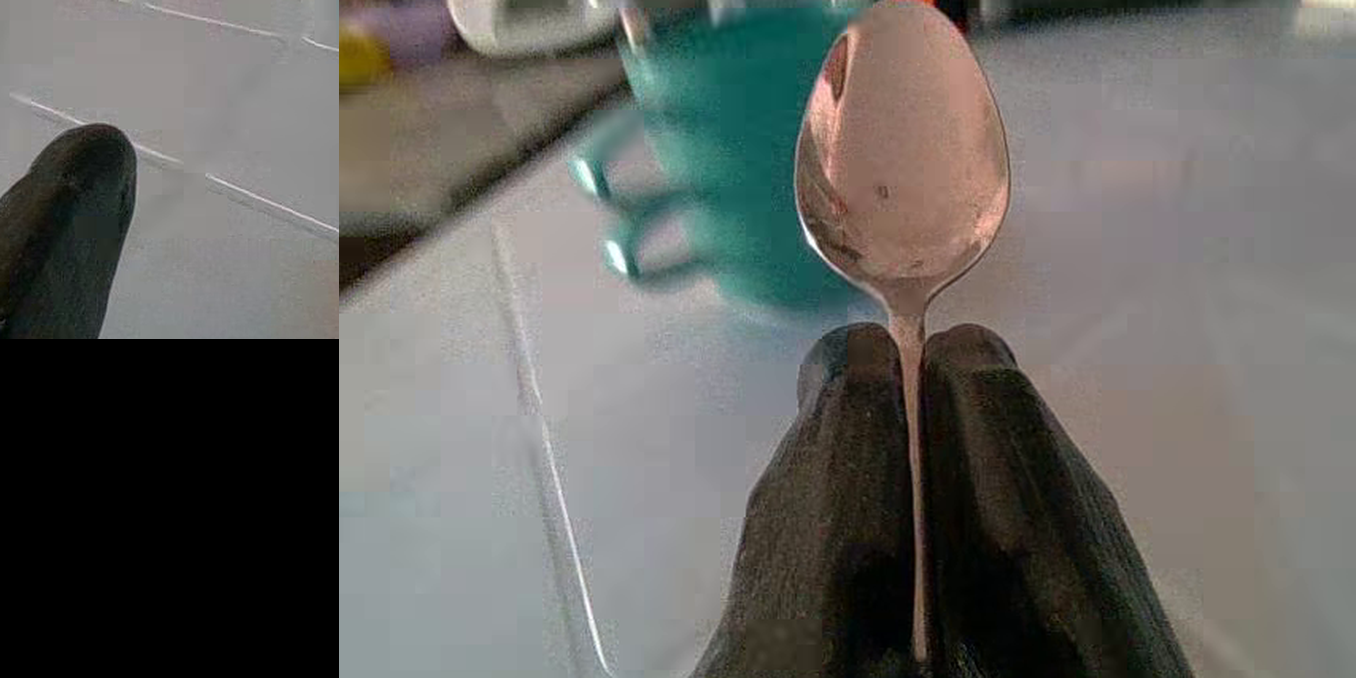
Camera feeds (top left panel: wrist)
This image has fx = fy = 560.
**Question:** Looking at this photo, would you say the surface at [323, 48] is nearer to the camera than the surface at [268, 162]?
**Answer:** No.

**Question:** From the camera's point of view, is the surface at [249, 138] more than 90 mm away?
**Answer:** Yes.

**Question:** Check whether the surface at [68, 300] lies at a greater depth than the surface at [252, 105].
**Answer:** No.

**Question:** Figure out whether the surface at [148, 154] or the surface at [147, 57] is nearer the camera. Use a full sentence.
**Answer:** When the surface at [147, 57] and the surface at [148, 154] are compared by distance to the camera, the closer is the surface at [148, 154].

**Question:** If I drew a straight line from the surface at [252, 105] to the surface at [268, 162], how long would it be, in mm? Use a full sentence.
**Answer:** A straight line from the surface at [252, 105] to the surface at [268, 162] would be 39 mm long.

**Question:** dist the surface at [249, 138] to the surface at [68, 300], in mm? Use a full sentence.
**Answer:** As the crow flies, the surface at [249, 138] to the surface at [68, 300] is 144 mm.

